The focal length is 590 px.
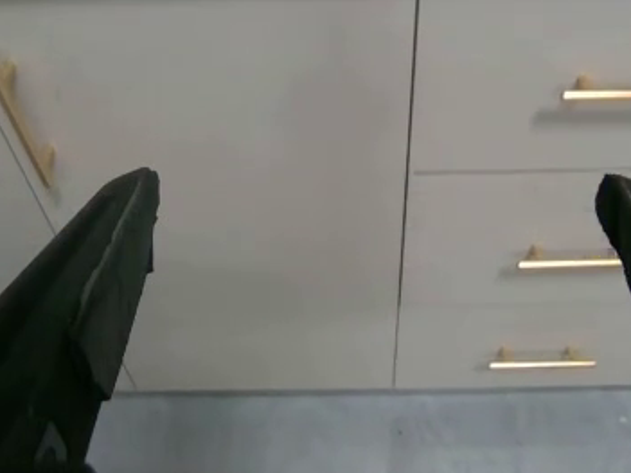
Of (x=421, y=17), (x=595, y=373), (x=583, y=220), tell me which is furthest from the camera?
(x=595, y=373)

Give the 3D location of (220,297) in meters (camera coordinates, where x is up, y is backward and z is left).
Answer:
(-0.079, -0.797, 0.126)

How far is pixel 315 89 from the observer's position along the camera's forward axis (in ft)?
1.773

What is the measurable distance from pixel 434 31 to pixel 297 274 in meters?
0.365

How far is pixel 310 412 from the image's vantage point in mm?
1003

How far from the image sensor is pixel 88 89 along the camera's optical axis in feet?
1.781

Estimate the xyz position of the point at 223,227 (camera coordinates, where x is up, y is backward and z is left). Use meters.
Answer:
(0.012, -0.691, 0.106)

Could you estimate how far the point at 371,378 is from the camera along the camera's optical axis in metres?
0.977

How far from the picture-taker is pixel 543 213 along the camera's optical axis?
2.164ft

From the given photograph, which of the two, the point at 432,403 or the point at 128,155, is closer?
the point at 128,155

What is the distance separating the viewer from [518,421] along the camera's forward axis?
0.971 meters

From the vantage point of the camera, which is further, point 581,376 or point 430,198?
point 581,376

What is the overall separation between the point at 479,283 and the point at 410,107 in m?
0.298

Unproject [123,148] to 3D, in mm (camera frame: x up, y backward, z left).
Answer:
(90, -599, 193)

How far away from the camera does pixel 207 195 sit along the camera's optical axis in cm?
64.9

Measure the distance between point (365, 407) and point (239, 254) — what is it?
0.418 meters

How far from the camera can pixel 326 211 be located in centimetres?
66.5

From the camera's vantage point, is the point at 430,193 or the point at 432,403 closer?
the point at 430,193

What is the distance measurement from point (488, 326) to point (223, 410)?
46.3cm

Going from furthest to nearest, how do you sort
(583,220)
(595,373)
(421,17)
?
(595,373)
(583,220)
(421,17)

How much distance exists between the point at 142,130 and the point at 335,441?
61.7 centimetres

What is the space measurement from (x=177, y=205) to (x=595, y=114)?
445mm

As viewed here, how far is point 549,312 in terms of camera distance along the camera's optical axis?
2.644 ft
